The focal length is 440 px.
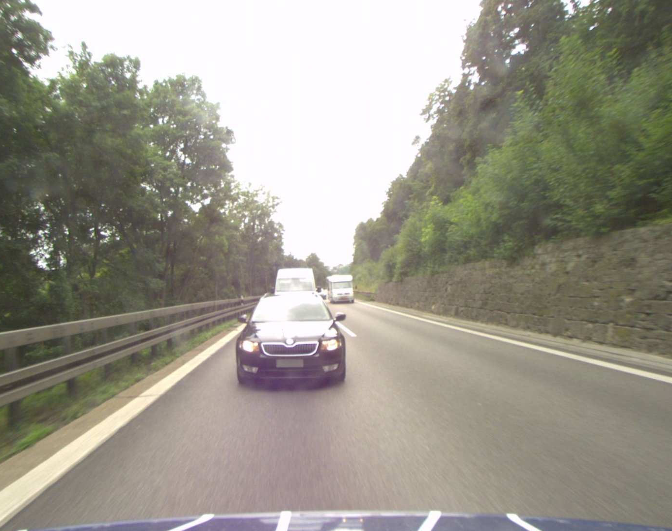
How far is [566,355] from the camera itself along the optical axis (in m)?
10.2

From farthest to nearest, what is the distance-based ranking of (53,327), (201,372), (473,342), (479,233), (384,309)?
(384,309)
(479,233)
(53,327)
(473,342)
(201,372)

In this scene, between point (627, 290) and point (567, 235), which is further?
point (567, 235)

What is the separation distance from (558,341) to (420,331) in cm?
463

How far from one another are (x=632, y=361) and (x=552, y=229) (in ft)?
18.6

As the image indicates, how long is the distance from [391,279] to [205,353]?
25.3 meters

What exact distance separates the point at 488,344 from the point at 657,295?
3.98 metres

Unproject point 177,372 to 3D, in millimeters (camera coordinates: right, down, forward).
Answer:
(-3311, 2210, 8705)

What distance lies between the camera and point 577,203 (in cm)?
1287

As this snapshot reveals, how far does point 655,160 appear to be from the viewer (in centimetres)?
1011

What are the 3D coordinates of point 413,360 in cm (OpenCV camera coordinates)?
(161, 208, 968)

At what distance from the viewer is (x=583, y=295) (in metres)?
11.5

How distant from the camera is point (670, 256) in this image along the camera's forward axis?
9.21 metres

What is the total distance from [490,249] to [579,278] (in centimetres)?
623

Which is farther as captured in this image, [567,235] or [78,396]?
[567,235]

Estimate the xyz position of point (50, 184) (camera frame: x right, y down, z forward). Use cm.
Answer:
(-1113, -314, 1617)

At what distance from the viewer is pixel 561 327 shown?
1191 cm

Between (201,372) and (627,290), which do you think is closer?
(201,372)

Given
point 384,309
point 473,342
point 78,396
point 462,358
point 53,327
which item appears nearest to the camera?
point 78,396

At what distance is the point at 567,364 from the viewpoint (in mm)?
9328

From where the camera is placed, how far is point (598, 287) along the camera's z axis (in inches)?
434

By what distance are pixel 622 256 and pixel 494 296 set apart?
5.82 meters

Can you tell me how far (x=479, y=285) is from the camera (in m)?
17.7
